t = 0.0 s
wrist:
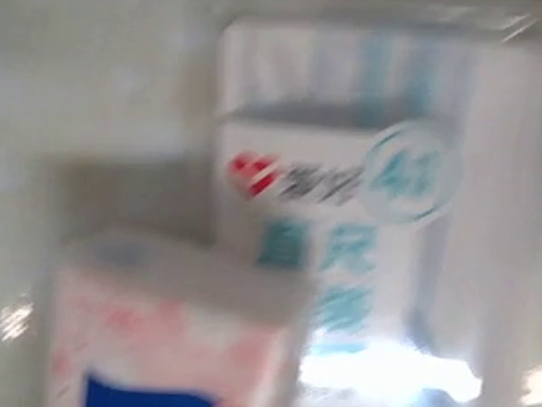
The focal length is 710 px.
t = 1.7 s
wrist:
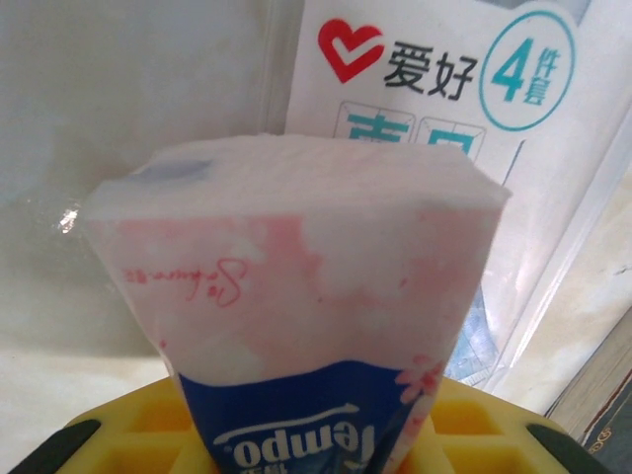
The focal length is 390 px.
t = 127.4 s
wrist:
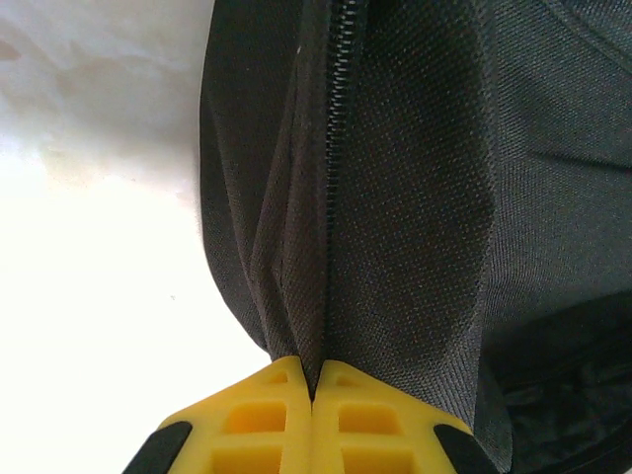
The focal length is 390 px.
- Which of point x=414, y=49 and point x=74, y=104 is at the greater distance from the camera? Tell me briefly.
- Point x=74, y=104, by depth.
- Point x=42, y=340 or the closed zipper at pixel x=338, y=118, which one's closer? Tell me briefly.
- Looks like the closed zipper at pixel x=338, y=118.
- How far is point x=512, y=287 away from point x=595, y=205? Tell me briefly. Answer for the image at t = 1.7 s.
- About 3.1 cm.
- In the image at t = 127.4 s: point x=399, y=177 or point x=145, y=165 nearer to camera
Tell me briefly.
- point x=399, y=177
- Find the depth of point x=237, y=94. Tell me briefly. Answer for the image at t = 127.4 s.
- 13.4 cm.
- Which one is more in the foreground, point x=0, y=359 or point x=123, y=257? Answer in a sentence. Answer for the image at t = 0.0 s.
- The nearer one is point x=123, y=257.
